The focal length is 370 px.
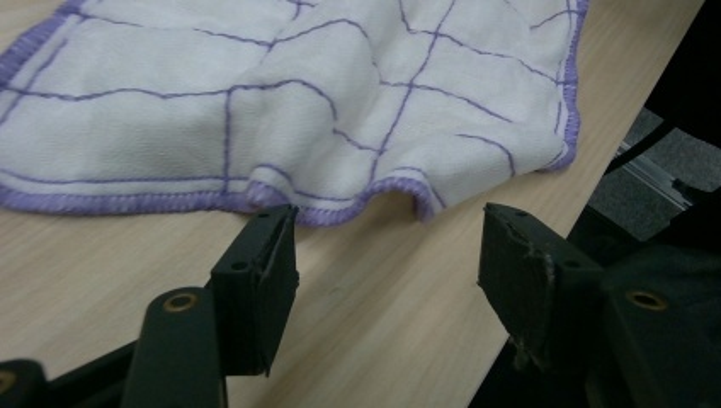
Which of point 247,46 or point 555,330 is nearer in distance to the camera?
point 555,330

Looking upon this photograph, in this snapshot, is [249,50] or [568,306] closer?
[568,306]

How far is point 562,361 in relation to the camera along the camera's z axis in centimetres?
7.0

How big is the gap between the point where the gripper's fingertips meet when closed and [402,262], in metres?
0.030

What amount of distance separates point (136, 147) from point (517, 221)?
0.134m

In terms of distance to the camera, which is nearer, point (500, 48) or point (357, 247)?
point (357, 247)

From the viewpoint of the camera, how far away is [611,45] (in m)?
0.244

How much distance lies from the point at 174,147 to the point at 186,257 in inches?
1.79

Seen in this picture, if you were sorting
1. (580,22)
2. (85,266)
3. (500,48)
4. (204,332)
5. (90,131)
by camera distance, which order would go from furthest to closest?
(580,22), (500,48), (90,131), (85,266), (204,332)

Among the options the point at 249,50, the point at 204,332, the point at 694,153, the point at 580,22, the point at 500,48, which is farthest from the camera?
the point at 694,153

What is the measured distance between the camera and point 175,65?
0.522ft

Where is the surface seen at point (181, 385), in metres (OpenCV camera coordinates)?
(-0.024, 0.024, 0.049)

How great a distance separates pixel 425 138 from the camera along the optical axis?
0.155 meters

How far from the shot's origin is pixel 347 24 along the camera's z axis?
0.165 meters

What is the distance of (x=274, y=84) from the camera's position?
0.148 m

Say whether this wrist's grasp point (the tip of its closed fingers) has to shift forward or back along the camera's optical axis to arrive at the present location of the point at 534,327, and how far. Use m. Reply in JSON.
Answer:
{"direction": "back", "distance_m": 0.040}

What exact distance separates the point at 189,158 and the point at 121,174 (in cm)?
2.3

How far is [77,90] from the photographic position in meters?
0.143

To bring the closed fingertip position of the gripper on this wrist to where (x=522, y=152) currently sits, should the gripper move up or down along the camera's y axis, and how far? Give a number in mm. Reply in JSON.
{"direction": "up", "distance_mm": 30}

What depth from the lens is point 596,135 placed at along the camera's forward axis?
19.8cm

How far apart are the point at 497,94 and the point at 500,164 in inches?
1.94

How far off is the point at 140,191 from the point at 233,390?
75 millimetres

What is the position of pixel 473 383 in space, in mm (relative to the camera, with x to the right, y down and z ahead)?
(38, 61, 124)

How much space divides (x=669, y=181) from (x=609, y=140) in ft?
3.300

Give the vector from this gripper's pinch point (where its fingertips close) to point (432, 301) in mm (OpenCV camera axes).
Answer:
(17, 28, 21)

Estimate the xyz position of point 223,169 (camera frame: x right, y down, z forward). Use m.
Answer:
(-0.052, -0.013, 0.141)

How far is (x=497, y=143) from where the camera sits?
0.514ft
